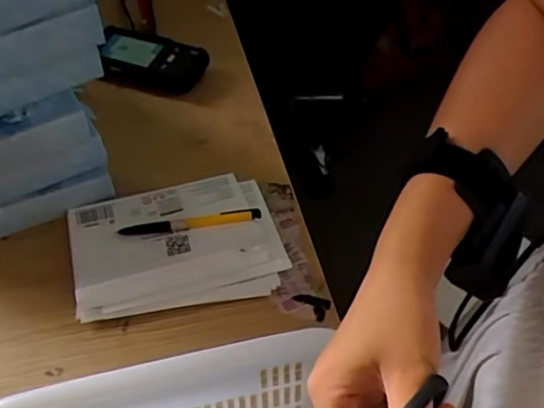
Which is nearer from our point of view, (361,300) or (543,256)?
(361,300)

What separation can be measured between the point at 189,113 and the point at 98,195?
169 millimetres

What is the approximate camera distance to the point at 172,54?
2.358 feet

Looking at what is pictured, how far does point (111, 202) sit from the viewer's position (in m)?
0.592

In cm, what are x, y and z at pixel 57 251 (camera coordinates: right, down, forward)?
(-21.4, 4.7, 55.9)

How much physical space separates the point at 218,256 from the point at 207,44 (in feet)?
1.770

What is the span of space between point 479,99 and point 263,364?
8.69 inches

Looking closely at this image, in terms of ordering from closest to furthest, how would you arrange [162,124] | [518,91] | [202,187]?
[518,91]
[202,187]
[162,124]

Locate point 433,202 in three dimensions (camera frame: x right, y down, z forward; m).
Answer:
(0.087, -0.001, 0.301)

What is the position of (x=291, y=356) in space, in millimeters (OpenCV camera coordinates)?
(13, 104, 384)

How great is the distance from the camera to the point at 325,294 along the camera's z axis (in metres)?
0.534

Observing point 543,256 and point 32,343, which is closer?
point 543,256

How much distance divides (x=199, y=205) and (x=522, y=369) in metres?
0.348

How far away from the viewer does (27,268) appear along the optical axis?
0.547 meters

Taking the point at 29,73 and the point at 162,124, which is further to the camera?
the point at 162,124

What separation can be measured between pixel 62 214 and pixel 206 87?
253mm

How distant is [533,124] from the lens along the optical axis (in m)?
0.346

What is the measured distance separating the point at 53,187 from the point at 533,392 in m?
0.457

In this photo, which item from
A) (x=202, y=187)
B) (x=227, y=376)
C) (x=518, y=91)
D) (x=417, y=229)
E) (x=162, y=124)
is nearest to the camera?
(x=417, y=229)

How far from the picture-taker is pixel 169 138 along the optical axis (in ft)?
2.196

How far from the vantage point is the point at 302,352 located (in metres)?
0.386

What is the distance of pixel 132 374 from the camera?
369mm

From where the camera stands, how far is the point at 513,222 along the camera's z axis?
1.160 ft
